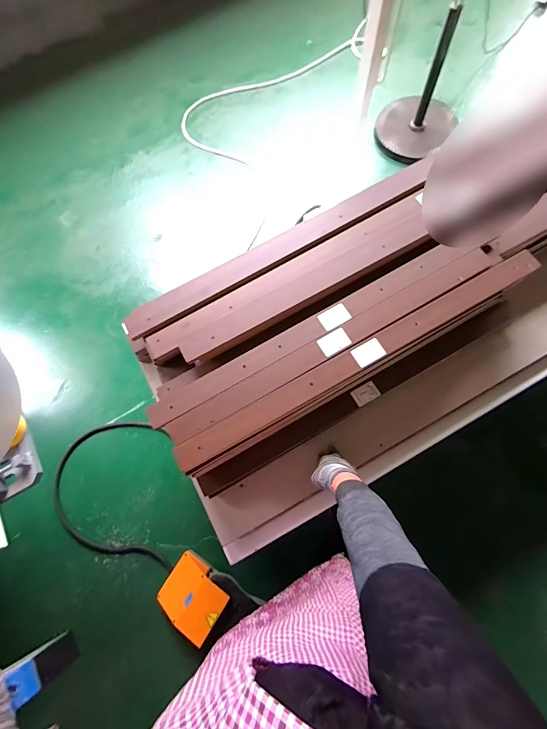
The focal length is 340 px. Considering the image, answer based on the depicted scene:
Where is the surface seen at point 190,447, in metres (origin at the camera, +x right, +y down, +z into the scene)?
(-0.161, 0.161, 0.659)

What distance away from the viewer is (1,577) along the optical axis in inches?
50.14

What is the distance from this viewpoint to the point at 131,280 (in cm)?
168.0

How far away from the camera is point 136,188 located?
1.788m

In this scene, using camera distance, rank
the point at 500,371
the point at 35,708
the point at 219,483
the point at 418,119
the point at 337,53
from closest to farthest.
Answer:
the point at 219,483, the point at 500,371, the point at 35,708, the point at 418,119, the point at 337,53

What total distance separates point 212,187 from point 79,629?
202.6cm

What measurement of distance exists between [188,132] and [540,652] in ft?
9.354

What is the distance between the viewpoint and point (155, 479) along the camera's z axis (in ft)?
4.471

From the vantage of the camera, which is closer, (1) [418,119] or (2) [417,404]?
(2) [417,404]

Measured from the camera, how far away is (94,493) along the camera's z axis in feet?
4.537

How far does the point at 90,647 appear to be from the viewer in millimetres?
1248

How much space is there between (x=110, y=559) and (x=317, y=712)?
1362 millimetres

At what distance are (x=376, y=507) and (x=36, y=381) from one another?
61.84 inches

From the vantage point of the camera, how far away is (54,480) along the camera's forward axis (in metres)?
1.368

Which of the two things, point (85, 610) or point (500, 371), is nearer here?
point (500, 371)

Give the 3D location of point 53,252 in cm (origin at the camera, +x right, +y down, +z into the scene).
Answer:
(-109.0, -55.9, 168.1)

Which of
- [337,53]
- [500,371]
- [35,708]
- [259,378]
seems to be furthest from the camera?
[337,53]

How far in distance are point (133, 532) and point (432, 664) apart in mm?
1366

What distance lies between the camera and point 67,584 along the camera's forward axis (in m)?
1.319

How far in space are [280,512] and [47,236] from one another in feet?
5.761

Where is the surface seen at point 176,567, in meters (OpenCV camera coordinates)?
(-0.362, 0.761, 1.268)

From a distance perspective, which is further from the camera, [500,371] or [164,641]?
[164,641]

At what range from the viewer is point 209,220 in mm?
1760
